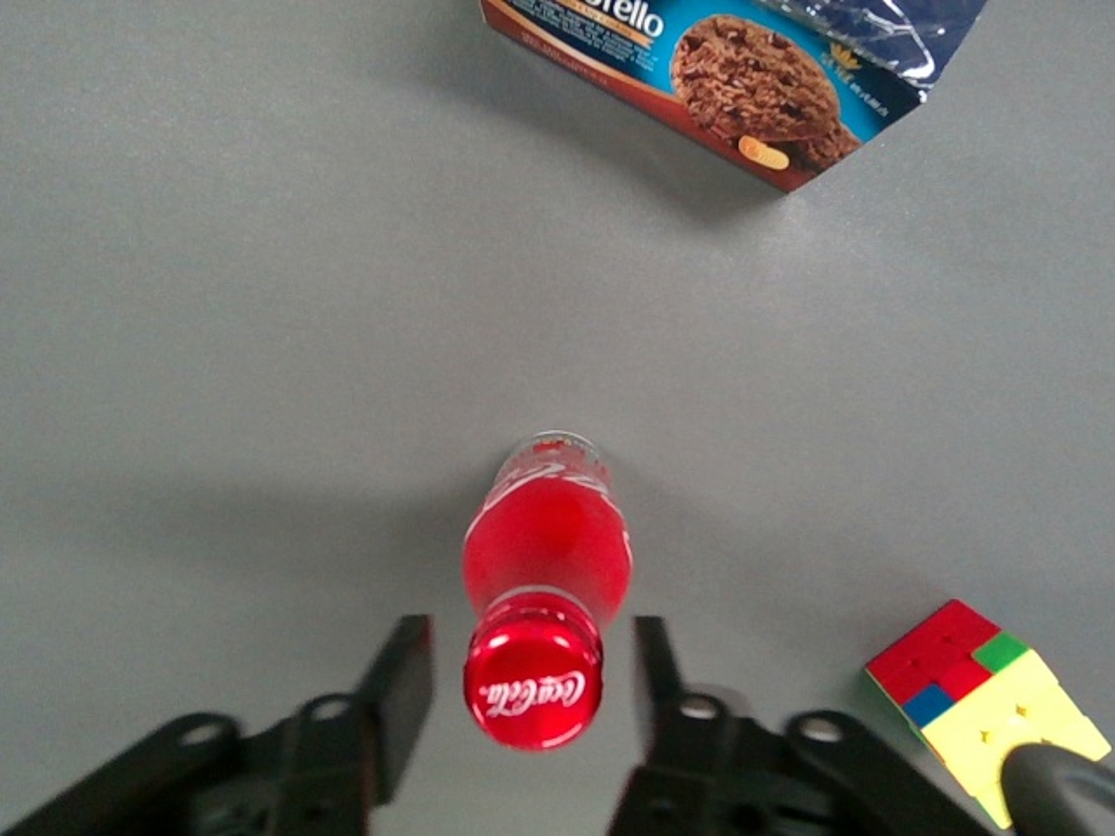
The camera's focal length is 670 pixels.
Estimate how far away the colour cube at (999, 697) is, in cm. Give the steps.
Real span ≈ 5.6 cm
Edges: (934, 752), (1042, 662)
Apparent span = √((1042 - 934)² + (752 - 662)²) = 141 px
Depth = focal length · real span / apparent span = 670 · 5.6 / 141 = 26.6 cm
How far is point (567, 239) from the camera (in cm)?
30.1
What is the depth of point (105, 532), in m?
0.316
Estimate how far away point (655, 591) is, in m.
0.319
